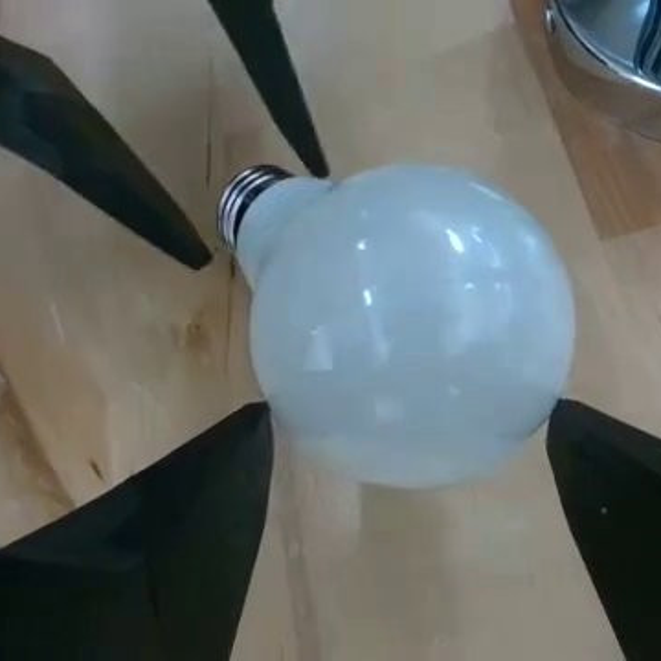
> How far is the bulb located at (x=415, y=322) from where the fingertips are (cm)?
2.4 cm
